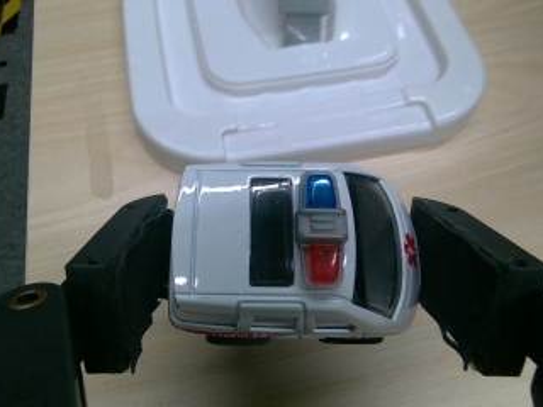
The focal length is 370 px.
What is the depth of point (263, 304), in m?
0.07
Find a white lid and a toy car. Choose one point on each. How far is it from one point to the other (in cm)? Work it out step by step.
White lid: pixel (369, 90), depth: about 17.4 cm
Toy car: pixel (294, 250), depth: about 7.8 cm
Difference in the image plane: about 7.8 cm
Depth difference = 17.4 - 7.8 = 9.6 cm
Total distance = sqrt(difference in the image plane^2 + depth difference^2) = sqrt(7.8^2 + 9.6^2) = 12.4 cm
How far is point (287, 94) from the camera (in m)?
0.17
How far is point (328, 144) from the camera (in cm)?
16.1
